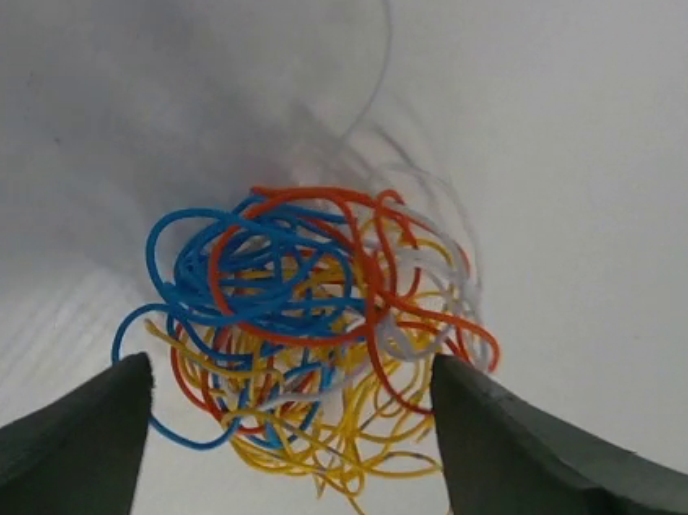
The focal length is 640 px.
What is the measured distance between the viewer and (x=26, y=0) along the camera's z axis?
142 mm

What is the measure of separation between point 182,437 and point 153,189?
8.3cm

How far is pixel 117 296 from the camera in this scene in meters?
0.176

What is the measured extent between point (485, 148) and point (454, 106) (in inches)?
0.74

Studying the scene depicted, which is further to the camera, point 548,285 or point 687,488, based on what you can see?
point 548,285

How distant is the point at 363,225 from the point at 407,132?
0.033 metres

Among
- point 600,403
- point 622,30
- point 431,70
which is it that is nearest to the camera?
point 431,70

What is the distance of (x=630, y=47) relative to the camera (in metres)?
0.216

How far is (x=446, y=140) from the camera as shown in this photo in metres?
0.200

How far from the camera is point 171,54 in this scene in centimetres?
15.9

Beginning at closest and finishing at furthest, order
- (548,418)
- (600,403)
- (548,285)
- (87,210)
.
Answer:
1. (548,418)
2. (87,210)
3. (548,285)
4. (600,403)

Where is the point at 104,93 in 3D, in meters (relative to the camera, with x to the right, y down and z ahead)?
(-0.059, -0.041, 0.156)

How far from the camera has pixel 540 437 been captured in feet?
0.304

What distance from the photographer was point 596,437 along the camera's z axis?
0.305 ft

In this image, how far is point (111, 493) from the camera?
11.0cm

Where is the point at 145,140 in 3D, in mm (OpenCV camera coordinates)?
(-51, -30, 164)

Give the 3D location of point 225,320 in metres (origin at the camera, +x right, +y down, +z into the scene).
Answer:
(-0.031, 0.017, 0.164)

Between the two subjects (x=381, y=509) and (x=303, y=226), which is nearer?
(x=303, y=226)

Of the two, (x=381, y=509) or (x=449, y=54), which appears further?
(x=381, y=509)

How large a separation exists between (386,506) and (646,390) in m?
0.130

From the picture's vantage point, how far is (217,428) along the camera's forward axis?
8.07 inches

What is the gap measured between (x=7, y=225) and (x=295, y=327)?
78mm

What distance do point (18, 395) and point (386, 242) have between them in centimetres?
11.4
